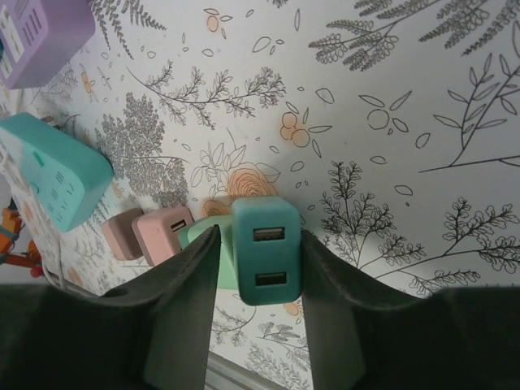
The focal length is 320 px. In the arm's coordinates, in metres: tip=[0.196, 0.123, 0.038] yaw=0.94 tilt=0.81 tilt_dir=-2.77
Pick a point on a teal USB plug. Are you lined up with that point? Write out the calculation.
Teal USB plug: at (266, 221)
Going straight down, the gripper lands at: (257, 234)
Gap right in the image ≈ 0.013 m
Gap up in the image ≈ 0.017 m
Image right, in the arm's axes = (cos(yaw), sin(yaw)) = (cos(0.94), sin(0.94)) = (0.590, 0.808)
Image up, in the arm's axes = (-sin(yaw), cos(yaw)) = (-0.808, 0.590)
Move = gap right * image right + gap up * image up = 0.013 * (0.590, 0.808) + 0.017 * (-0.808, 0.590) = (-0.006, 0.021) m
Goal = tip + move = (0.196, 0.123) + (-0.006, 0.021) = (0.190, 0.144) m
Length of the move = sqrt((-0.006)^2 + 0.021^2) = 0.022 m
Lined up (within 0.02 m)? 0.022 >= 0.02, so no
